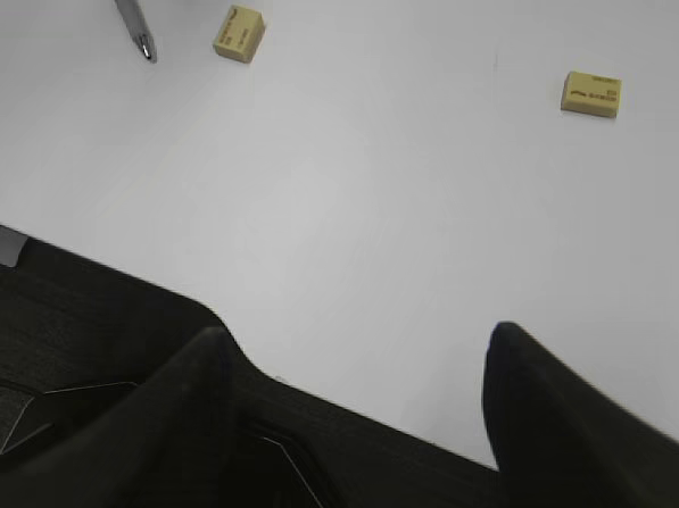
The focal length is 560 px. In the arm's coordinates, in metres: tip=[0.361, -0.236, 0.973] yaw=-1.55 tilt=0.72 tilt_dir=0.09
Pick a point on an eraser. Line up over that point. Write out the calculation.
Eraser: pixel (589, 93)
Going straight down, the gripper lands at: (378, 399)
Offset right in the picture ≈ 0.131 m
Offset up in the picture ≈ 0.176 m
Picture right, in the arm's axes = (cos(yaw), sin(yaw)) = (cos(-1.55), sin(-1.55)) = (0.021, -1.000)
Picture up, in the arm's axes = (-sin(yaw), cos(yaw)) = (1.000, 0.021)
Move = offset right * picture right + offset up * picture up = 0.131 * (0.021, -1.000) + 0.176 * (1.000, 0.021) = (0.179, -0.127) m
Goal = tip + move = (0.361, -0.236) + (0.179, -0.127) = (0.540, -0.363) m
Length of the move = sqrt(0.179^2 + (-0.127)^2) = 0.219 m
Lined up to begin with (within 0.02 m)? 0.219 >= 0.02, so no
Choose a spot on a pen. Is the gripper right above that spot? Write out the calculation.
Pen: pixel (138, 22)
Going straight down, the gripper lands at: (378, 399)
Offset right in the picture ≈ -0.151 m
Offset up in the picture ≈ 0.240 m
Picture right, in the arm's axes = (cos(yaw), sin(yaw)) = (cos(-1.55), sin(-1.55)) = (0.021, -1.000)
Picture up, in the arm's axes = (-sin(yaw), cos(yaw)) = (1.000, 0.021)
Move = offset right * picture right + offset up * picture up = -0.151 * (0.021, -1.000) + 0.240 * (1.000, 0.021) = (0.237, 0.156) m
Goal = tip + move = (0.361, -0.236) + (0.237, 0.156) = (0.598, -0.080) m
Length of the move = sqrt(0.237^2 + 0.156^2) = 0.284 m
Lined up (within 0.02 m)? 0.284 >= 0.02, so no
